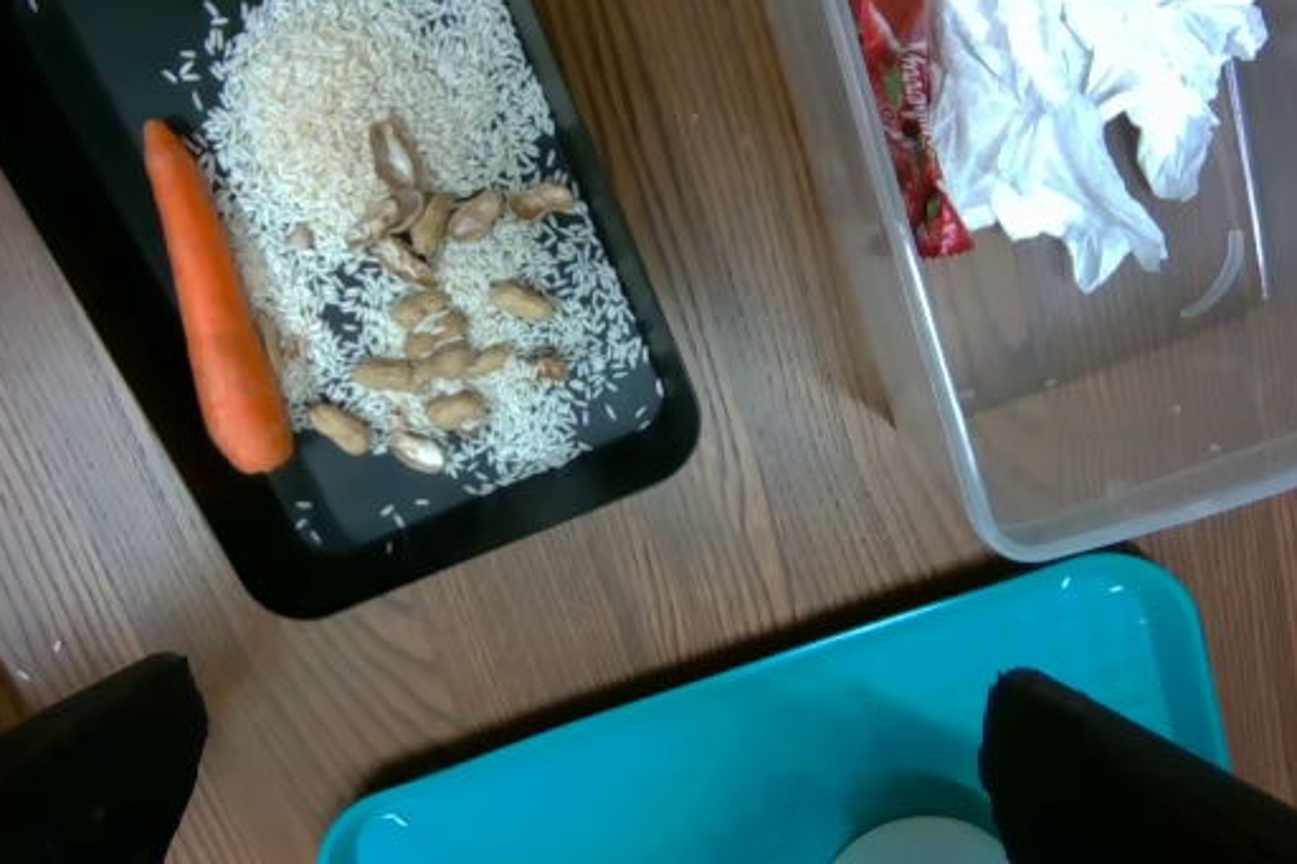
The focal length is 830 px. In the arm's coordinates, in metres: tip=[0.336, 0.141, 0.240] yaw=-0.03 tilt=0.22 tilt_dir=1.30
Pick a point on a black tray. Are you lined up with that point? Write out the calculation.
Black tray: pixel (72, 158)
Going straight down, the gripper lands at: (563, 350)
Offset right in the picture: about -0.182 m
Offset up in the picture: about 0.073 m
Picture right, in the arm's axes = (cos(yaw), sin(yaw)) = (cos(-0.03), sin(-0.03)) = (1.000, -0.030)
Picture up, in the arm's axes = (-sin(yaw), cos(yaw)) = (0.030, 1.000)
Move = offset right * picture right + offset up * picture up = -0.182 * (1.000, -0.030) + 0.073 * (0.030, 1.000) = (-0.180, 0.078) m
Goal = tip + move = (0.336, 0.141) + (-0.180, 0.078) = (0.156, 0.219) m
Length of the move = sqrt((-0.180)^2 + 0.078^2) = 0.196 m
Lined up (within 0.02 m)? 0.196 >= 0.02, so no
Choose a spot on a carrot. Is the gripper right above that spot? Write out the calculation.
Carrot: pixel (241, 396)
Going straight down, the gripper lands at: (563, 350)
Offset right in the picture: about -0.121 m
Offset up in the picture: about -0.014 m
Picture right, in the arm's axes = (cos(yaw), sin(yaw)) = (cos(-0.03), sin(-0.03)) = (1.000, -0.030)
Picture up, in the arm's axes = (-sin(yaw), cos(yaw)) = (0.030, 1.000)
Move = offset right * picture right + offset up * picture up = -0.121 * (1.000, -0.030) + (-0.014) * (0.030, 1.000) = (-0.121, -0.010) m
Goal = tip + move = (0.336, 0.141) + (-0.121, -0.010) = (0.215, 0.131) m
Length of the move = sqrt((-0.121)^2 + (-0.010)^2) = 0.121 m
Lined up (within 0.02 m)? 0.121 >= 0.02, so no
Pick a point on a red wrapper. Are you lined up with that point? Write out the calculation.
Red wrapper: pixel (900, 64)
Going straight down, the gripper lands at: (563, 350)
Offset right in the picture: about 0.111 m
Offset up in the picture: about 0.103 m
Picture right, in the arm's axes = (cos(yaw), sin(yaw)) = (cos(-0.03), sin(-0.03)) = (1.000, -0.030)
Picture up, in the arm's axes = (-sin(yaw), cos(yaw)) = (0.030, 1.000)
Move = offset right * picture right + offset up * picture up = 0.111 * (1.000, -0.030) + 0.103 * (0.030, 1.000) = (0.114, 0.100) m
Goal = tip + move = (0.336, 0.141) + (0.114, 0.100) = (0.450, 0.241) m
Length of the move = sqrt(0.114^2 + 0.100^2) = 0.152 m
Lined up (within 0.02 m)? 0.152 >= 0.02, so no
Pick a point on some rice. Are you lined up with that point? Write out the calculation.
Rice: pixel (376, 39)
Going straight down, the gripper lands at: (563, 350)
Offset right in the picture: about -0.067 m
Offset up in the picture: about 0.115 m
Picture right, in the arm's axes = (cos(yaw), sin(yaw)) = (cos(-0.03), sin(-0.03)) = (1.000, -0.030)
Picture up, in the arm's axes = (-sin(yaw), cos(yaw)) = (0.030, 1.000)
Move = offset right * picture right + offset up * picture up = -0.067 * (1.000, -0.030) + 0.115 * (0.030, 1.000) = (-0.064, 0.117) m
Goal = tip + move = (0.336, 0.141) + (-0.064, 0.117) = (0.272, 0.258) m
Length of the move = sqrt((-0.064)^2 + 0.117^2) = 0.133 m
Lined up (within 0.02 m)? 0.133 >= 0.02, so no
